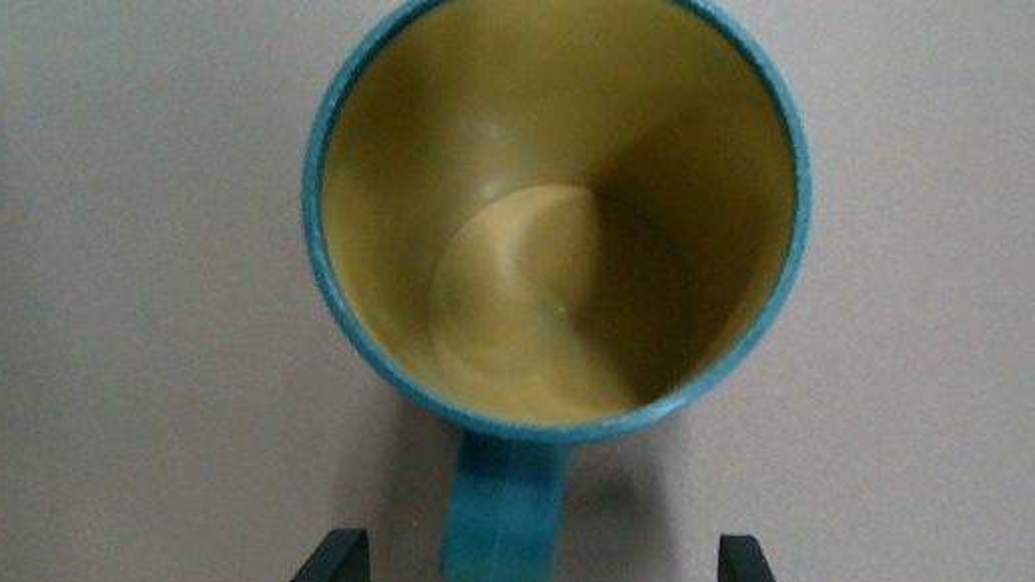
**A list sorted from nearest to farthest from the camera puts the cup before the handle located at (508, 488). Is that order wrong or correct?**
wrong

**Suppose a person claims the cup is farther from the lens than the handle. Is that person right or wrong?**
right

